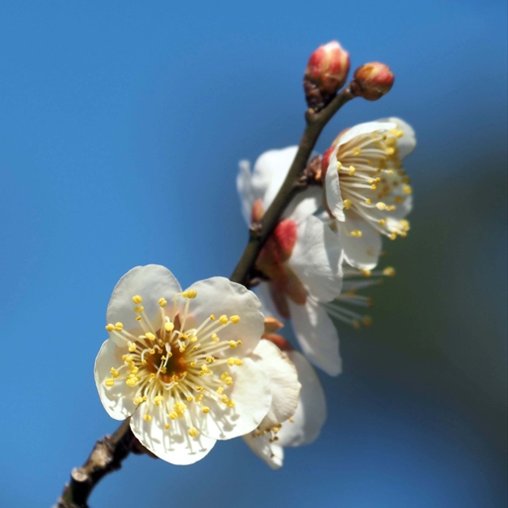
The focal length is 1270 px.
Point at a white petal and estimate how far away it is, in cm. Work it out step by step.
Position in the image: (305, 407)
Endpoints: (300, 445), (307, 360)
Size in pixels = √((307 − 300)² + (445 − 360)²) = 85 px
True size ≈ 1.1 cm
Distance = focal length × true size ÷ size in pixels = 1270 × 1.1 ÷ 85 = 16.4 cm
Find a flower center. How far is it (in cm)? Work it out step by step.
Position in the image: (175, 362)
Endpoints: (108, 325), (235, 404)
Size in pixels = √((235 − 108)² + (404 − 325)²) = 150 px
True size ≈ 1.8 cm
Distance = focal length × true size ÷ size in pixels = 1270 × 1.8 ÷ 150 = 15.2 cm
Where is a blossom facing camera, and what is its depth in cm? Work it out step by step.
Position in the image: (183, 361)
Endpoints: (152, 264), (209, 451)
Size in pixels = √((209 − 152)² + (451 − 264)²) = 195 px
True size ≈ 2.4 cm
Distance = focal length × true size ÷ size in pixels = 1270 × 2.4 ÷ 195 = 15.6 cm
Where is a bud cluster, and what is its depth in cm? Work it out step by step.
Position in the image: (337, 75)
Endpoints: (304, 74), (393, 80)
Size in pixels = √((393 − 304)² + (80 − 74)²) = 89 px
True size ≈ 1.1 cm
Distance = focal length × true size ÷ size in pixels = 1270 × 1.1 ÷ 89 = 15.7 cm
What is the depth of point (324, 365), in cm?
16.5
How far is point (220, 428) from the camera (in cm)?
15.2
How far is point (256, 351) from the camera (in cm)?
15.5
